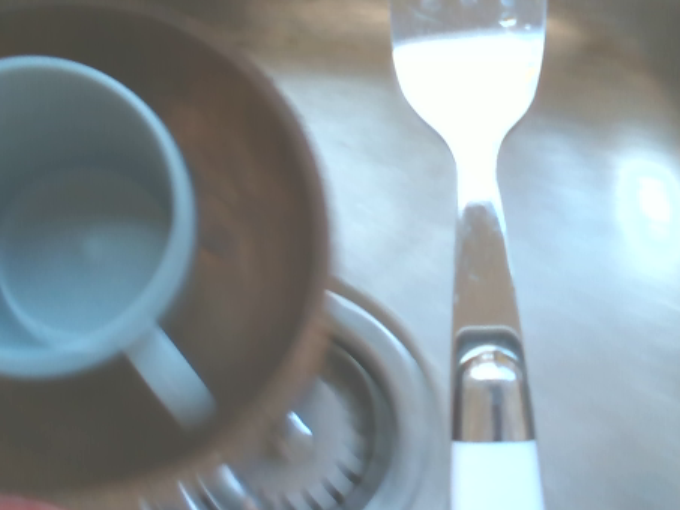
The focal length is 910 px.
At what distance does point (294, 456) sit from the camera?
328 mm

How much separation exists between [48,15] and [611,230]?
0.216 m

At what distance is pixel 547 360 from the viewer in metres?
0.336

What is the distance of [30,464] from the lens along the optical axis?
0.954 feet

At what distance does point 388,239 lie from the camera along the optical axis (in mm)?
346

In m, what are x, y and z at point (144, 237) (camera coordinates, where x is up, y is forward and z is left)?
(0.006, 0.322, 0.069)

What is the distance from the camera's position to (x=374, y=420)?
0.330 m

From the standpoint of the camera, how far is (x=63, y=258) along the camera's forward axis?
0.319 m

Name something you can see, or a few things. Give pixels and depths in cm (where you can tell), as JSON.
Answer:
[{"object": "drain", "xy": [317, 483], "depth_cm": 32.6}, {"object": "sink", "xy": [676, 348], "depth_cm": 33.7}, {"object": "grey-blue cup", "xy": [30, 213], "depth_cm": 31.9}, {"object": "fork", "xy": [496, 273]}, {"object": "brown bowl", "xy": [270, 198], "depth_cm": 32.2}]

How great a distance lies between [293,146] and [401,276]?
6.9 cm

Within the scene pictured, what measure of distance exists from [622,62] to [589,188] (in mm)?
52

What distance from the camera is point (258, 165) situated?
323 mm

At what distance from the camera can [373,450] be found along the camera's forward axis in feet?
1.077

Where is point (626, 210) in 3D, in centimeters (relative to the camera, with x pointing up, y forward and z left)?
(1.7, 34.8, -10.8)

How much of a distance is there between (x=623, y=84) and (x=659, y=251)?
6.6 centimetres
